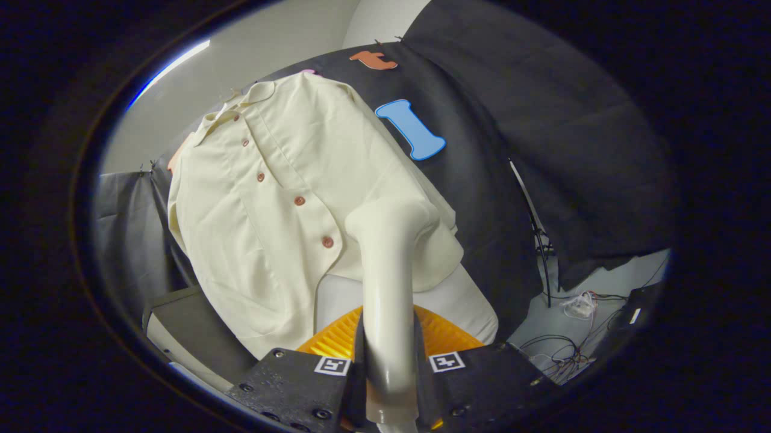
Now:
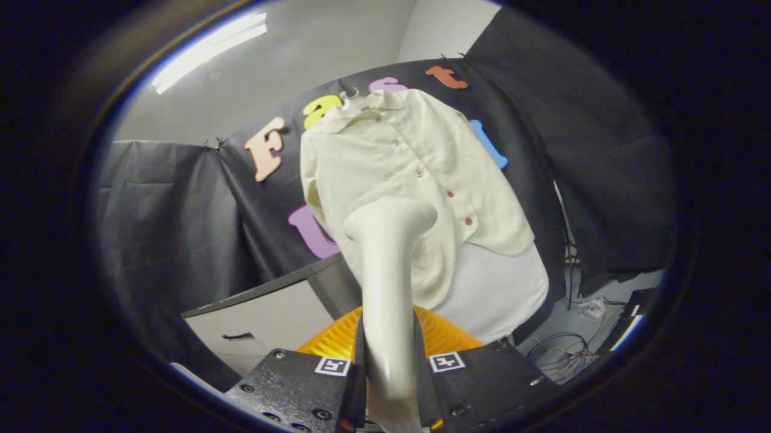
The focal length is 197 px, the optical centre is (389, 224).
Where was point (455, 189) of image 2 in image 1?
[310, 191]
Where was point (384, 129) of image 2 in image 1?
[238, 128]
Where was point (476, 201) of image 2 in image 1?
[342, 207]
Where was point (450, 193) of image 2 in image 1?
[300, 200]
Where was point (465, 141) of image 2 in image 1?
[338, 117]
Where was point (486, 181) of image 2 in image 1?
[367, 170]
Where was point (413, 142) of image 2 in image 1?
[265, 136]
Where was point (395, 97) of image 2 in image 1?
[268, 86]
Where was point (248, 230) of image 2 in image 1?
[175, 255]
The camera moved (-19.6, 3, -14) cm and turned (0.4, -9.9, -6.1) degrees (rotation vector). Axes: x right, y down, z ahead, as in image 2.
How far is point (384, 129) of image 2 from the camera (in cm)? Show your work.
In image 1: (238, 128)
Lens distortion: too large to triangulate
Depth by eye ≈ 42.3 cm
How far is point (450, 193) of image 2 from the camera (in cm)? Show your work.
In image 1: (300, 200)
Lens distortion: too large to triangulate
Depth by eye ≈ 39.3 cm
